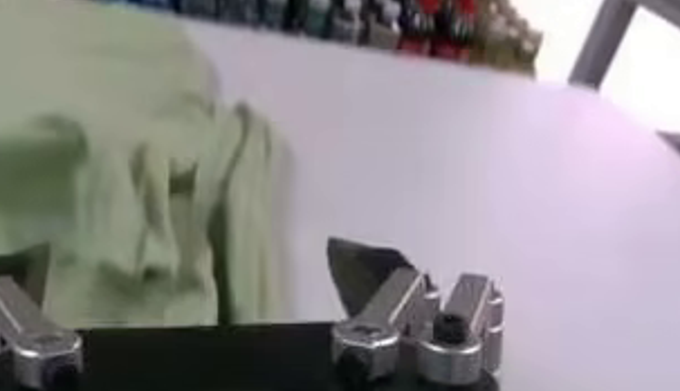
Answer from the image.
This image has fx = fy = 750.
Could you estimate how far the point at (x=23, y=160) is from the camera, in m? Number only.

0.275

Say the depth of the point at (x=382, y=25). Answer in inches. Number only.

55.3

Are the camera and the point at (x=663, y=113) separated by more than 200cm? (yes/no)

Yes.

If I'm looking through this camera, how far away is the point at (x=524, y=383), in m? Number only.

0.312

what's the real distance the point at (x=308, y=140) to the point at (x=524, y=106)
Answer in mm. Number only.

193

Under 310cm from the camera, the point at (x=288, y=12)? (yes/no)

Yes.

